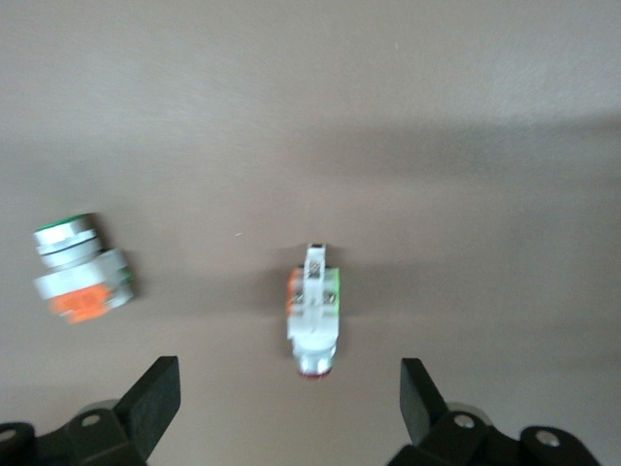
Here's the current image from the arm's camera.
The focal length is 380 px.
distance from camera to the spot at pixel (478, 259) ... 25.0 cm
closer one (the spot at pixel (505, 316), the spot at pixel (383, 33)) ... The spot at pixel (383, 33)
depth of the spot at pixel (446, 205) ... 24.0 cm
